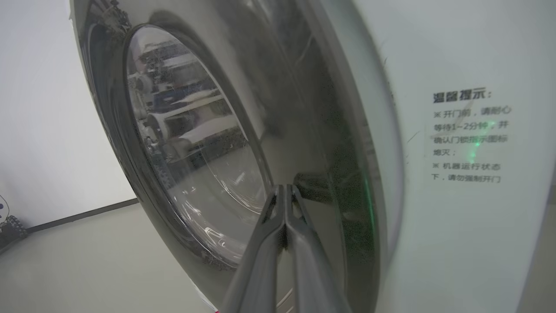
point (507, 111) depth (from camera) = 9.3 cm.
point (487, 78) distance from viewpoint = 9.4 cm.
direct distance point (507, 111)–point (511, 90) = 1.0 cm.
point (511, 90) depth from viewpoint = 9.1 cm.
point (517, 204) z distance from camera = 10.5 cm.
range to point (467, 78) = 9.6 cm.
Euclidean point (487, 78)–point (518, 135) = 3.0 cm.
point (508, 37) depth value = 8.4 cm.
